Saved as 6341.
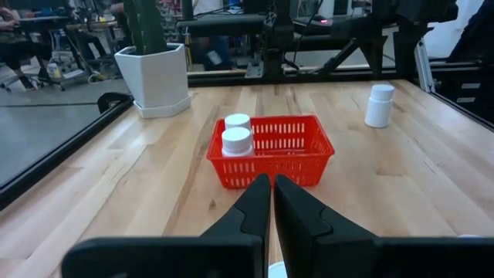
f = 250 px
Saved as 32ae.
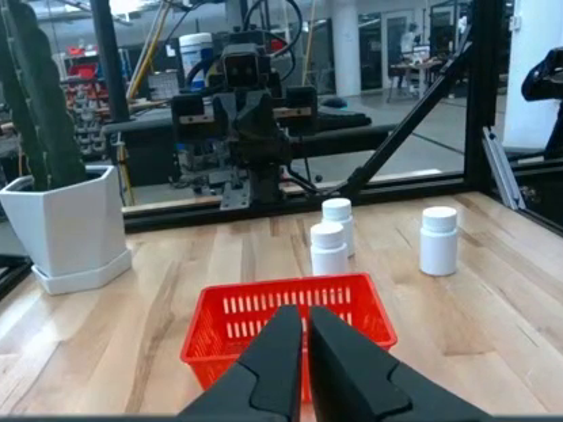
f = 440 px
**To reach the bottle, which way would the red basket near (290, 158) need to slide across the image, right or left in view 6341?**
right

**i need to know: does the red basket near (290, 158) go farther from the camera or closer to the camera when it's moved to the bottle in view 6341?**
farther

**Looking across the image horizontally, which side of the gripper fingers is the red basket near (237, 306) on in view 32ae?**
left

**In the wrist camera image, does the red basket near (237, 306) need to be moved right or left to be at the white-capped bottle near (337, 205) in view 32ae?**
right

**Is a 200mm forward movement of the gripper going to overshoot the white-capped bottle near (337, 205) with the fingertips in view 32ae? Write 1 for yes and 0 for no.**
0

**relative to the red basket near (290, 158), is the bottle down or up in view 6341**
up

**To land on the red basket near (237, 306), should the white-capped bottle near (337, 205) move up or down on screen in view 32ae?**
down

